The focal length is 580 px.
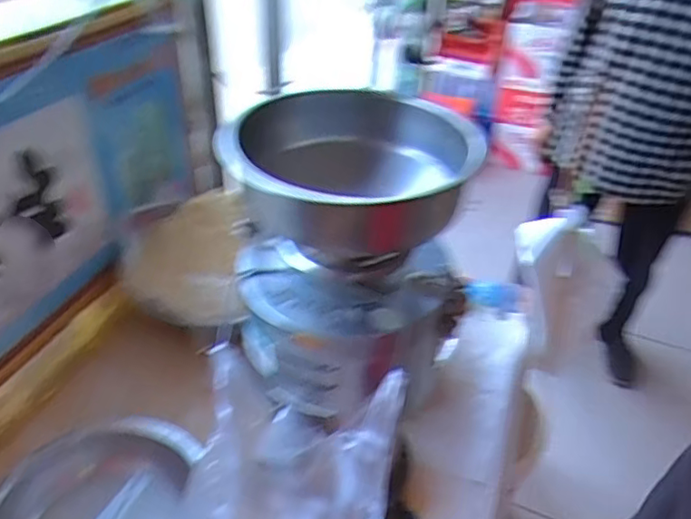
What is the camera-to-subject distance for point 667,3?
1205 mm

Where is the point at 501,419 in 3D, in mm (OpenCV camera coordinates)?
(300, 307, 1118)

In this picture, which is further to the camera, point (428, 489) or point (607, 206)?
point (607, 206)

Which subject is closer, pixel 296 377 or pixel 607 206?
pixel 296 377

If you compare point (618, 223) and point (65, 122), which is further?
point (618, 223)

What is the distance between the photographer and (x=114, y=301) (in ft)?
3.987

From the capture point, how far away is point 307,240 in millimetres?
559

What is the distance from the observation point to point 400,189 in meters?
0.678

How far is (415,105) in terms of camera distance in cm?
67.7

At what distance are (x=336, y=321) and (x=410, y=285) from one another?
0.102m

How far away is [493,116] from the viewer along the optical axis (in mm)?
2828

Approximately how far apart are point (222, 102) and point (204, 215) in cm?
30.3

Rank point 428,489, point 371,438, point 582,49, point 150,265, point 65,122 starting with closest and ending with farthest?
point 371,438 < point 428,489 < point 65,122 < point 150,265 < point 582,49

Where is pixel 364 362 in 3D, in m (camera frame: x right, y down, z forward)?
(0.020, 0.111, 0.630)

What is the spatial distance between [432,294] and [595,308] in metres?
0.828

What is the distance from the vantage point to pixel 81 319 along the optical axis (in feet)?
3.845

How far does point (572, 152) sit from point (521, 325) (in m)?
0.482

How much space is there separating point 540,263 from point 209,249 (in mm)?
684

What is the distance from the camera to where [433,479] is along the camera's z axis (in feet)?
3.172

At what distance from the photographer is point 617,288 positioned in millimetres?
1397

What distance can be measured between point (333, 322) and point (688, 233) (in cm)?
216.9

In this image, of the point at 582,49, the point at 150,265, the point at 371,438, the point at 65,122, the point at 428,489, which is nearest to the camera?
the point at 371,438

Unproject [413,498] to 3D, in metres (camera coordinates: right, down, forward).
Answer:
(0.110, 0.384, 0.937)
